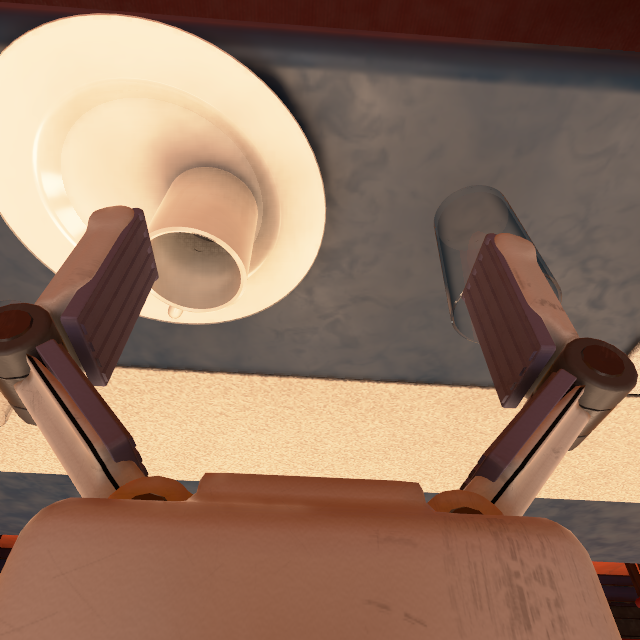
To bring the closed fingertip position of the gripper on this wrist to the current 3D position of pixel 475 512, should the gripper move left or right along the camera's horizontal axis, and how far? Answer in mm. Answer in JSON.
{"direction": "right", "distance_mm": 25}

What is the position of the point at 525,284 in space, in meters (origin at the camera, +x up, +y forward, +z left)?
(0.009, 0.111, -0.051)

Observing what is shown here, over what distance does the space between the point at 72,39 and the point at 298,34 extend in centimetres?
13.8

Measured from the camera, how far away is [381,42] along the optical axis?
29.4 cm

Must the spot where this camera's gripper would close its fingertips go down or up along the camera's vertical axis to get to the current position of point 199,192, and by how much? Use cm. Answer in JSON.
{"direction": "up", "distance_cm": 6.8}

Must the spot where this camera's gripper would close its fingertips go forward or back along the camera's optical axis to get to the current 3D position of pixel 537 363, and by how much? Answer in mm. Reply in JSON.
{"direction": "back", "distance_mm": 34}

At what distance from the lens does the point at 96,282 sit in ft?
0.333

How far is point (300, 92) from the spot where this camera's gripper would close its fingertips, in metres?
0.218

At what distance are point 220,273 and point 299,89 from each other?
146 mm

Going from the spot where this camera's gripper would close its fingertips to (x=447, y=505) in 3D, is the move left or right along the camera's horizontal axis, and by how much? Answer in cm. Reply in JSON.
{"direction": "right", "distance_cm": 2.2}

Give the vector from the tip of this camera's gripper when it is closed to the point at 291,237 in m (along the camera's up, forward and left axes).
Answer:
(0.048, 0.236, 0.022)

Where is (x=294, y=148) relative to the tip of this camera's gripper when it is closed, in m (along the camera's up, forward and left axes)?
(0.100, 0.179, 0.016)

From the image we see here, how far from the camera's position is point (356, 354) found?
50.4 centimetres

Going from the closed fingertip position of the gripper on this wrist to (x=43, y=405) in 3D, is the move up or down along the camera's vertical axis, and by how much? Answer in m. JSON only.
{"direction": "down", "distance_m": 0.036}

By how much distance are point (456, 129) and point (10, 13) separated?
304 mm

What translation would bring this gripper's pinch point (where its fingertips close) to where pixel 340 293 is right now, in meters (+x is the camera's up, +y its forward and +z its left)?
(0.006, 0.303, -0.022)

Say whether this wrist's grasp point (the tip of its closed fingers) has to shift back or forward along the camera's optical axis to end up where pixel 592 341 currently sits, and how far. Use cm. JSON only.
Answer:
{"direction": "back", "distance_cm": 3.6}

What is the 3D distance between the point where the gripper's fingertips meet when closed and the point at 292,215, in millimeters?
230

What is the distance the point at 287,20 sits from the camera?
90.4 cm

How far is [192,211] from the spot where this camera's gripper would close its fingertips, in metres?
0.184
